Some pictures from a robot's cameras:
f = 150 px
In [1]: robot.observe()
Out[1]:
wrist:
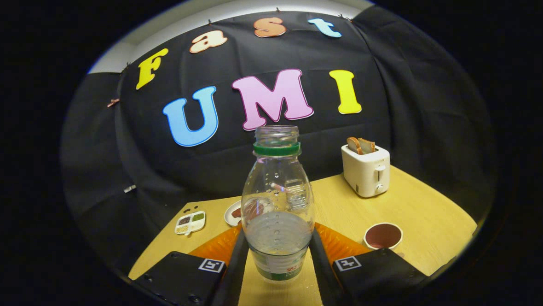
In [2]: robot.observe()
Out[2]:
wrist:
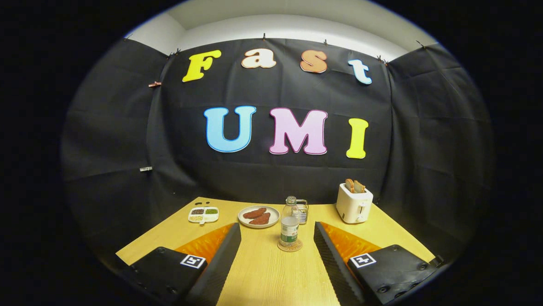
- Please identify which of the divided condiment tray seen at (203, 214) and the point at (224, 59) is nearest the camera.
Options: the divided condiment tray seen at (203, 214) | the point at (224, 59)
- the divided condiment tray seen at (203, 214)
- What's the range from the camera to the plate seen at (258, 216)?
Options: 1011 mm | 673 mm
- 673 mm
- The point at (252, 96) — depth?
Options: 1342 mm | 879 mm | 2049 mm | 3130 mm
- 879 mm
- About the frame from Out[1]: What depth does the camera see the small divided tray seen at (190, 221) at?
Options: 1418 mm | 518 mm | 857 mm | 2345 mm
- 518 mm
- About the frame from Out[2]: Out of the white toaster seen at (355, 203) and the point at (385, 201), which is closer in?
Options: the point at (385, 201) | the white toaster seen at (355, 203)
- the white toaster seen at (355, 203)
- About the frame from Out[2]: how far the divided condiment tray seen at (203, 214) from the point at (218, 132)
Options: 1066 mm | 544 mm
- 544 mm
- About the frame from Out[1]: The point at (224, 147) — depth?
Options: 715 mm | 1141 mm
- 715 mm
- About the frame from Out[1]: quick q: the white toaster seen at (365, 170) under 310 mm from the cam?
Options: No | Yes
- No
